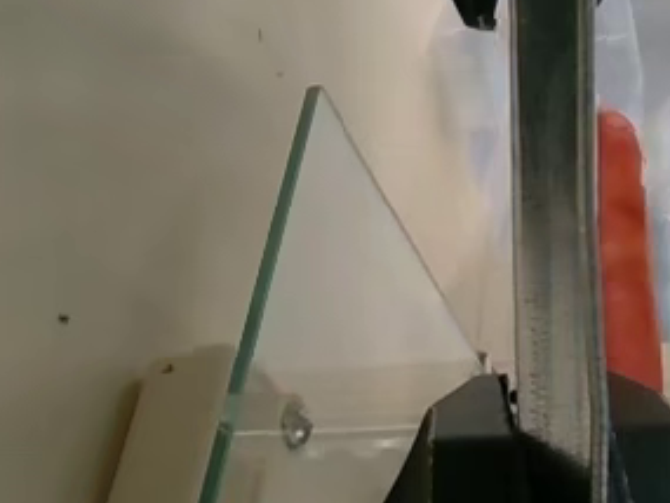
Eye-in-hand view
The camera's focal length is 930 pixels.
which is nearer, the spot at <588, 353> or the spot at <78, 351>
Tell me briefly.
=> The spot at <588, 353> sits closer.
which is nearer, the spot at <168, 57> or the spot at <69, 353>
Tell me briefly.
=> The spot at <69, 353> sits closer.
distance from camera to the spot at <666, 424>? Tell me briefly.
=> Estimated at 7.0 cm.
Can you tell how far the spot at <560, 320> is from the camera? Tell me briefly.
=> Roughly 6.7 cm.
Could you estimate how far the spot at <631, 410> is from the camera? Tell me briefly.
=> The depth is 7.2 cm.
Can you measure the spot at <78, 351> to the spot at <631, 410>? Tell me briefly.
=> My estimate is 15.5 cm.
